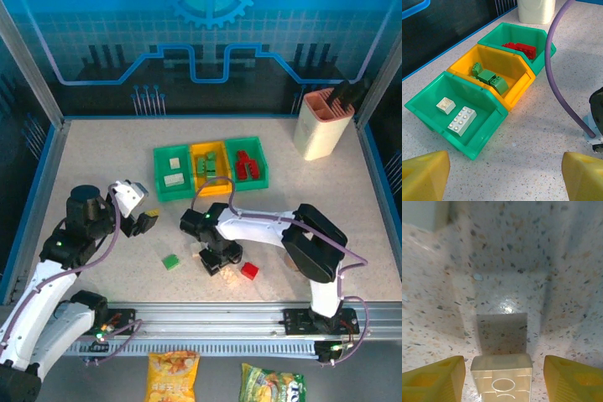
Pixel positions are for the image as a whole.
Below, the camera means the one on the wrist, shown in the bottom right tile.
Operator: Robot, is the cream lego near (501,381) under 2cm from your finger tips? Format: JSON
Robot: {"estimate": true}
